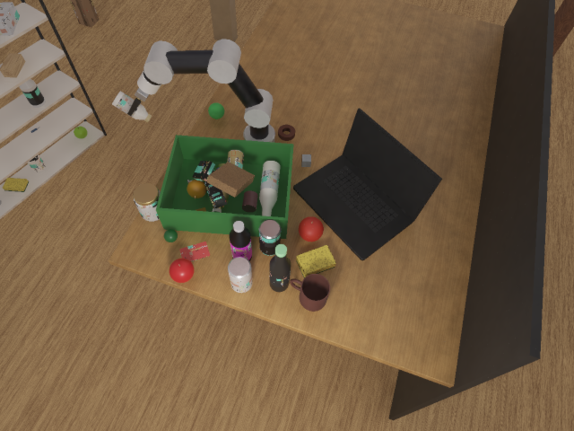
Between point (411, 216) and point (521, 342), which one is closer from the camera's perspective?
point (521, 342)

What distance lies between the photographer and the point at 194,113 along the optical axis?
8.701 feet

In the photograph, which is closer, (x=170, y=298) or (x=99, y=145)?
(x=170, y=298)

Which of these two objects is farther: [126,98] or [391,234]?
[126,98]

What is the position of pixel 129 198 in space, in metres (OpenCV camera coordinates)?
(-0.851, -0.090, 2.315)

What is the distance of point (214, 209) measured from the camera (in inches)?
54.58

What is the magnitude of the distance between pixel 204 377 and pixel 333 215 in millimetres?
970

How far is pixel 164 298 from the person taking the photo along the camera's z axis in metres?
2.04

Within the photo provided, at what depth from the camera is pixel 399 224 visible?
4.673 feet

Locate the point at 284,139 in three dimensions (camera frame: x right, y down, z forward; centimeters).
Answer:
(-0.8, -28.4, 160.2)

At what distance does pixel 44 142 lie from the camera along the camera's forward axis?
7.336 ft

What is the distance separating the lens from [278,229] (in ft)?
4.17

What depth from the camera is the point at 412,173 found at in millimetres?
1335

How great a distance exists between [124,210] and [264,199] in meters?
1.18

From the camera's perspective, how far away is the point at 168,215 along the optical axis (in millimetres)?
1316

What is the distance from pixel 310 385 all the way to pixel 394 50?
4.972ft

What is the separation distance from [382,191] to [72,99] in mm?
1877
